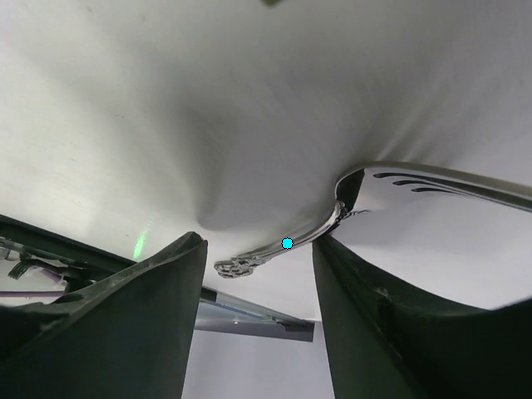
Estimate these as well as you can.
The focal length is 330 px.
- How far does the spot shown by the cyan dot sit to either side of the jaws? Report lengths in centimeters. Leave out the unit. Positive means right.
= 1.4
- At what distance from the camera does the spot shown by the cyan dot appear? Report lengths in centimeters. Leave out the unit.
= 15.7
